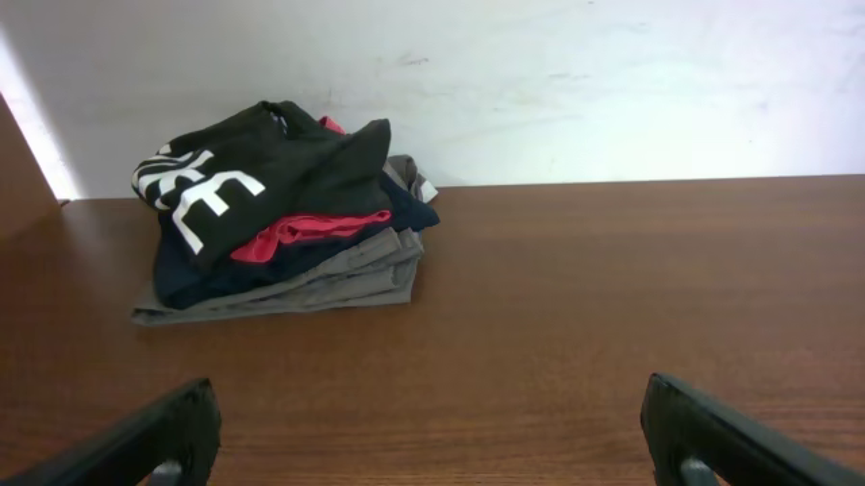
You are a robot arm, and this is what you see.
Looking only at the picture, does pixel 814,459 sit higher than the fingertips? no
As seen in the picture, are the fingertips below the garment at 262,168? yes
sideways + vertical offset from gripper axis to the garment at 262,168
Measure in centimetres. 15.3 to the left, then 3.8 down
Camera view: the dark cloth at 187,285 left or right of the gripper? left
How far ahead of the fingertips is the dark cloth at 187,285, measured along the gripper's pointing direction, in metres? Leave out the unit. 0.249
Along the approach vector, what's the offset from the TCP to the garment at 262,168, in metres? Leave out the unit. 0.309
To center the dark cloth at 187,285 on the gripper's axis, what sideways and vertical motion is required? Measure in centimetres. 21.2 to the left, then 12.4 down
